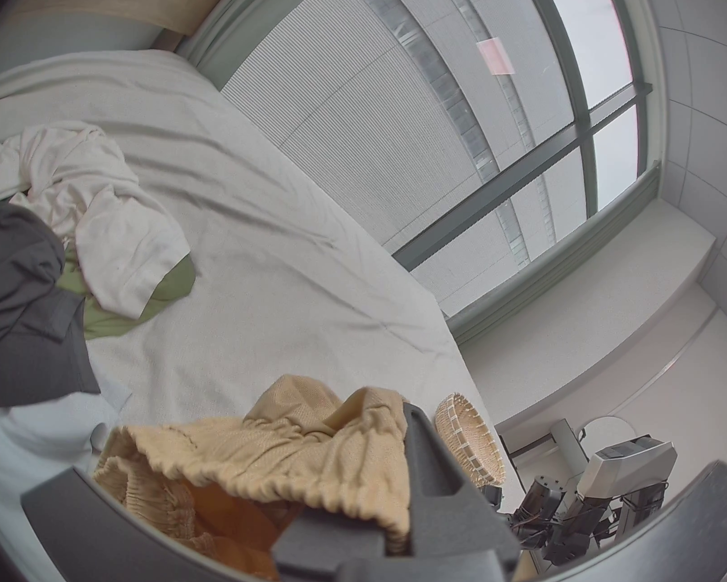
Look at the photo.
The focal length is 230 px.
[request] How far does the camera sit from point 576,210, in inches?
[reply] 54.1 in.
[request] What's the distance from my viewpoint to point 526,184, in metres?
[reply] Depth: 1.129 m.
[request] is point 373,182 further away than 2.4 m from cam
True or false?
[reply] False.
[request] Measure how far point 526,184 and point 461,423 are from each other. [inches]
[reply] ~53.6 in
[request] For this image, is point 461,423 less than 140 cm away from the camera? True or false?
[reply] True.
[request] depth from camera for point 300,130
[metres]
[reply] Roughly 0.931 m from the viewpoint.
